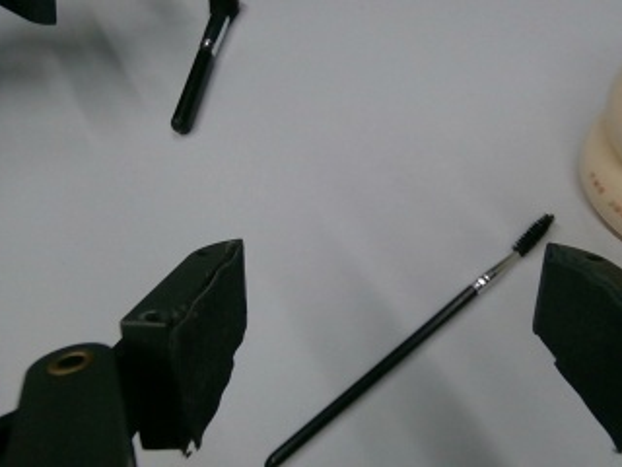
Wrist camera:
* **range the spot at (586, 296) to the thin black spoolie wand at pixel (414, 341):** 4.3 inches
